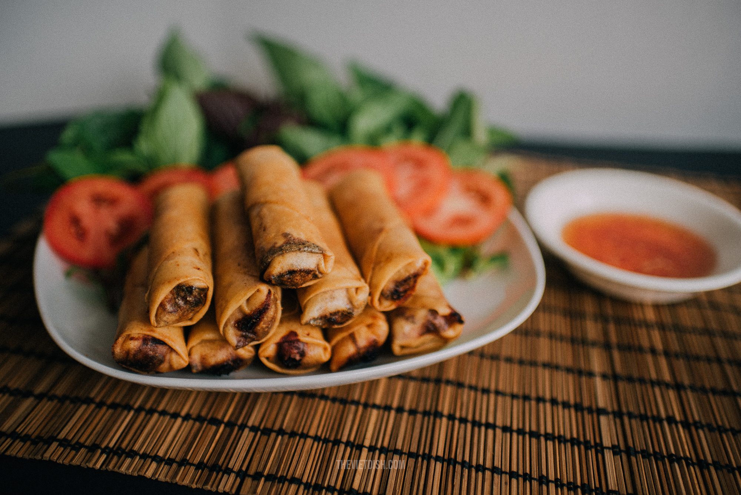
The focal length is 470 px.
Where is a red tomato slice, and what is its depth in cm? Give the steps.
Location: (95, 220)
Edges: (45, 236), (150, 201)
Size in the image = sqrt((150 - 45)^2 + (236 - 201)^2) = 111 px
Physical size ≈ 5.9 cm
Depth = focal length * physical size / size in the image = 470 * 5.9 / 111 = 25.0 cm
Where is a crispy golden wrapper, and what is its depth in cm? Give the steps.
Location: (240, 277)
Edges: (223, 194), (252, 344)
Size in the image = sqrt((252 - 223)^2 + (344 - 194)^2) = 153 px
Physical size ≈ 5.9 cm
Depth = focal length * physical size / size in the image = 470 * 5.9 / 153 = 18.1 cm
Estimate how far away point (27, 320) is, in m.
0.234
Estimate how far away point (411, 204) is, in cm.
26.7
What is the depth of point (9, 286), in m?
0.252
